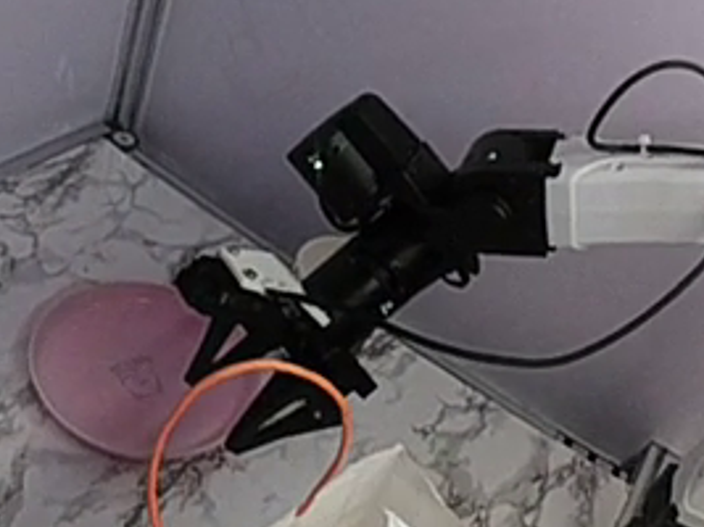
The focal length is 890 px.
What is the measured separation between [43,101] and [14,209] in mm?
141

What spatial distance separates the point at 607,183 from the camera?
497mm

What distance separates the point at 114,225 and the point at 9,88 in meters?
0.184

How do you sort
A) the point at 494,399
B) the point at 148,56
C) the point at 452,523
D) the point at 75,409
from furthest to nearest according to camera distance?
the point at 148,56 > the point at 494,399 > the point at 75,409 > the point at 452,523

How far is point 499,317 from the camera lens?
3.048ft

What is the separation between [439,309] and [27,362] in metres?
0.445

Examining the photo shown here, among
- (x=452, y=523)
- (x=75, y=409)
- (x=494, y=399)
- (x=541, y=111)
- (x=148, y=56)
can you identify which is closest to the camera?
(x=452, y=523)

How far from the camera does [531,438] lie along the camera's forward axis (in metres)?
0.847

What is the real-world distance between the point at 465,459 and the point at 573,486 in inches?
4.31

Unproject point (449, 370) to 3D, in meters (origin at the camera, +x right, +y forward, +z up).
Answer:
(0.102, 0.932, -0.113)

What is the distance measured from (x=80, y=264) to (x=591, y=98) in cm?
51.0

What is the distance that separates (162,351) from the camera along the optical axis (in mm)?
789

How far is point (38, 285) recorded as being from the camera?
0.807 metres

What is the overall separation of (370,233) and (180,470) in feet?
0.889

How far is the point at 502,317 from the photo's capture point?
92.7 cm

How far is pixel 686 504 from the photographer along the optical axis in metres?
0.603

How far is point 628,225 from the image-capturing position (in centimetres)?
50.4

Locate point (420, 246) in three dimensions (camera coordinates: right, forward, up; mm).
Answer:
(44, 564, 11)

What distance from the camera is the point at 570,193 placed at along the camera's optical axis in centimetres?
50.4

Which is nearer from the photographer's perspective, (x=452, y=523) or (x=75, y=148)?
(x=452, y=523)

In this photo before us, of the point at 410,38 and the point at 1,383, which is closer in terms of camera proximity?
the point at 1,383

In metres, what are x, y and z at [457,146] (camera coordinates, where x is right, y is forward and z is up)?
(0.104, 0.869, 0.116)

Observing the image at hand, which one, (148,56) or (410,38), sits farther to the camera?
(148,56)
